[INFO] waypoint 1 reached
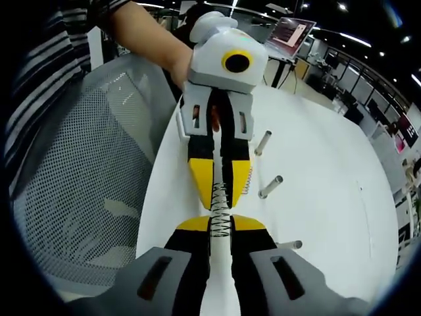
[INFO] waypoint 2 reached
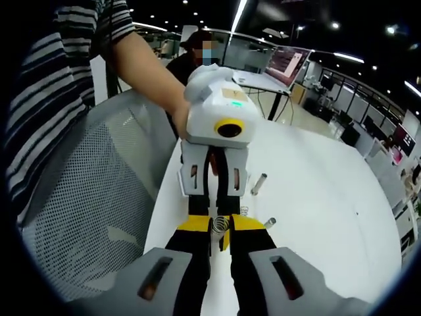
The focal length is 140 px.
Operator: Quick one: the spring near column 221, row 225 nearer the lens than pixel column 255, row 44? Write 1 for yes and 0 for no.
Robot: 1
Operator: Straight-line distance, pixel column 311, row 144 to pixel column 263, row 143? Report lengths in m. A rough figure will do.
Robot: approx. 0.29 m
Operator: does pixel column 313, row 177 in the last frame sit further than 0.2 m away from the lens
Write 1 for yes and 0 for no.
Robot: 1
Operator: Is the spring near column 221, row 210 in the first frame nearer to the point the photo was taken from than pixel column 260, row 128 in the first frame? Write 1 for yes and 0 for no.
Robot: 1
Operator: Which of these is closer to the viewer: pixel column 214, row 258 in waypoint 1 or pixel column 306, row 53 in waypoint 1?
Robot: pixel column 214, row 258 in waypoint 1
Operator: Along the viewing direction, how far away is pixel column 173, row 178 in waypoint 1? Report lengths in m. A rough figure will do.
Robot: approx. 0.22 m
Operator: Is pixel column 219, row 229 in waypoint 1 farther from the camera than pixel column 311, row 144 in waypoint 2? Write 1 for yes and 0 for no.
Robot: 0
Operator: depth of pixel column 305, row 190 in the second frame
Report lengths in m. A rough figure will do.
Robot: approx. 0.31 m
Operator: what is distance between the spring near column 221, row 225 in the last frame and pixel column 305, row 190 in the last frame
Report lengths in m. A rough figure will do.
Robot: approx. 0.30 m
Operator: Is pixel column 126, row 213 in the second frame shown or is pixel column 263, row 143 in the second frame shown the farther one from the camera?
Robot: pixel column 263, row 143 in the second frame shown
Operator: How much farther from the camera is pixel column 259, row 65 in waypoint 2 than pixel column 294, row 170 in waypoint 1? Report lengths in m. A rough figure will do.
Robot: 3.92 m
